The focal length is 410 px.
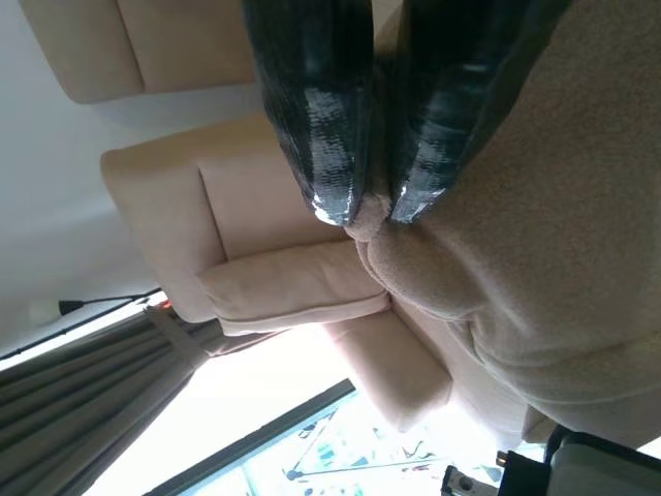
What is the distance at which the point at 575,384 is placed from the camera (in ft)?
0.458

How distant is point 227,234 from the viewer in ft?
3.403

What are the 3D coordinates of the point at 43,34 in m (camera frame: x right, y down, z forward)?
(-0.648, -0.498, 0.937)

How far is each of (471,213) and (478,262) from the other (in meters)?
0.015

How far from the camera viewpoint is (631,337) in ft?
0.419

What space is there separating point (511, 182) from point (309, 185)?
0.184 ft

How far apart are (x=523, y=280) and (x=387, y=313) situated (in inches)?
42.73

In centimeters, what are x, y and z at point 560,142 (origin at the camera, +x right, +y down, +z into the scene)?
(5.4, -2.6, 9.6)

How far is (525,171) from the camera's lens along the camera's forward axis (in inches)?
3.90

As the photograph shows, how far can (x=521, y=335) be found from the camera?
0.128 m

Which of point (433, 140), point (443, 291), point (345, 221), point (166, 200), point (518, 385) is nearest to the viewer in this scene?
point (433, 140)

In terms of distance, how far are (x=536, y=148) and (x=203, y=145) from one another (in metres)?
0.919

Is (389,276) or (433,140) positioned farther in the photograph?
(389,276)

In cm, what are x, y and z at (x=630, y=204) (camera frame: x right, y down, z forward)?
(7.3, -1.2, 10.0)

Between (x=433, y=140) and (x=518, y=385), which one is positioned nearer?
(x=433, y=140)

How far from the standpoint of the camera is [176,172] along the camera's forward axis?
36.15 inches

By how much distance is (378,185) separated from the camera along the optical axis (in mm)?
84

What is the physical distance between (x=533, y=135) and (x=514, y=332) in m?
0.062

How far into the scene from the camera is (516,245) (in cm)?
10.7

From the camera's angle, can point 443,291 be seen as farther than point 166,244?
No

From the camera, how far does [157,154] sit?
91.4 centimetres

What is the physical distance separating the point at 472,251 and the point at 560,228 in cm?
2.2

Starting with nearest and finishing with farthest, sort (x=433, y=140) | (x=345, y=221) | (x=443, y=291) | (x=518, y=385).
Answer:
1. (x=433, y=140)
2. (x=345, y=221)
3. (x=443, y=291)
4. (x=518, y=385)
